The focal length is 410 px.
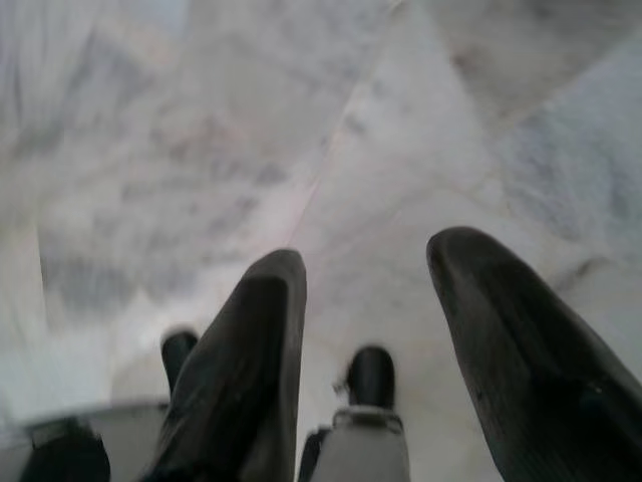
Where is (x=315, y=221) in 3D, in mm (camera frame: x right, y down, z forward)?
(-7, -27, 660)

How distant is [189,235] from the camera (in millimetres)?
687

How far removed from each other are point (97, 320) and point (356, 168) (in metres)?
0.522

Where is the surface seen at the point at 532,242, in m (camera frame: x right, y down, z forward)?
(0.328, 0.006, 0.617)

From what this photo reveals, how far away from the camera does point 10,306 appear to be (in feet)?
2.403

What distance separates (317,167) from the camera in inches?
26.06

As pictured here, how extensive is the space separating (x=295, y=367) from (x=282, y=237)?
57.7 cm

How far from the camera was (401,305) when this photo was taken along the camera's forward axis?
637 millimetres

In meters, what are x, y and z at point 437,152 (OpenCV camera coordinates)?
(0.188, -0.137, 0.637)

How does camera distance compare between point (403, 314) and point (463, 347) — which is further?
point (403, 314)

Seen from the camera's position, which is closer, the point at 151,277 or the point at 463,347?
the point at 463,347

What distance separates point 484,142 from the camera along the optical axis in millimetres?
629

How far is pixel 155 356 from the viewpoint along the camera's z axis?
690 millimetres

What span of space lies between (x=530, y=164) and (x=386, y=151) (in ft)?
0.727

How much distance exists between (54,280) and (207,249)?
11.55 inches

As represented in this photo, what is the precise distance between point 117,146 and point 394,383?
62.3 cm

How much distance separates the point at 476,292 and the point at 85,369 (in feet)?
2.640

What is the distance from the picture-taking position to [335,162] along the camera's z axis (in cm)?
65.8

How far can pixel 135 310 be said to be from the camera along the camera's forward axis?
696mm

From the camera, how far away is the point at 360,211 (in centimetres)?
65.1
